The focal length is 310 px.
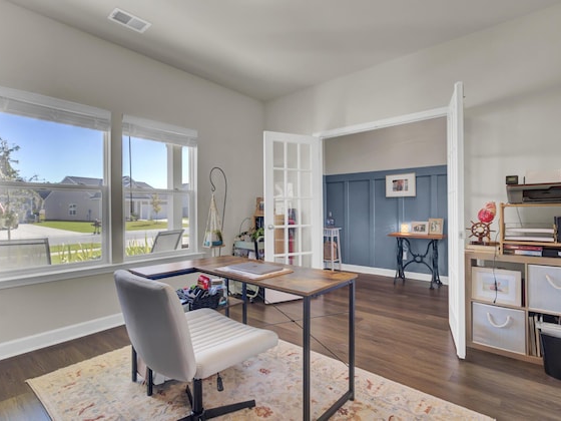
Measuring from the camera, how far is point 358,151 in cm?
561

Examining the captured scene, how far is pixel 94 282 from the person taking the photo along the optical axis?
287 cm

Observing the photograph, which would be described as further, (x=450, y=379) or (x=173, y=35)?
(x=173, y=35)

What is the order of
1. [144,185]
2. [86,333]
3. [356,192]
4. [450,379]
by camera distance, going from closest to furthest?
[450,379], [86,333], [144,185], [356,192]

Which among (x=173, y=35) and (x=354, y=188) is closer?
(x=173, y=35)

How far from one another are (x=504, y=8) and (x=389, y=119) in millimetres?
1243

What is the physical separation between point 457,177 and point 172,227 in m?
2.90

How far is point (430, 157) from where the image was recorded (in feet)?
15.9

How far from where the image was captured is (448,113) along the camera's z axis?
9.68 ft

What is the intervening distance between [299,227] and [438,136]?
2.71 m

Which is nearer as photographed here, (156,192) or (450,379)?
(450,379)

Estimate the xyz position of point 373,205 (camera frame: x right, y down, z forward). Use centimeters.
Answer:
(162, -8, 545)

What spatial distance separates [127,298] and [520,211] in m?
3.03

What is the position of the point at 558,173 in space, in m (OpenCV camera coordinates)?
(2.03, -0.27, 2.31)

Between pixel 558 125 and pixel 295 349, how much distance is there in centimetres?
278

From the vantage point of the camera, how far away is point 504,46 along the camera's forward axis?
2.74 metres

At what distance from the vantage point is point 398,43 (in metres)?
3.09

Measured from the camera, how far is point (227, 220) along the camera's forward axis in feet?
13.6

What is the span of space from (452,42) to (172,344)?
11.4 ft

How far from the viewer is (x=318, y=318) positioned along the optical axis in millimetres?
3272

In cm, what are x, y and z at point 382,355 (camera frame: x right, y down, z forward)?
(79, 113, 244)

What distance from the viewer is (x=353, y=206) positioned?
18.7 ft

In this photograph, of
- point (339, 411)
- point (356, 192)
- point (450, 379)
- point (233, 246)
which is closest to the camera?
point (339, 411)
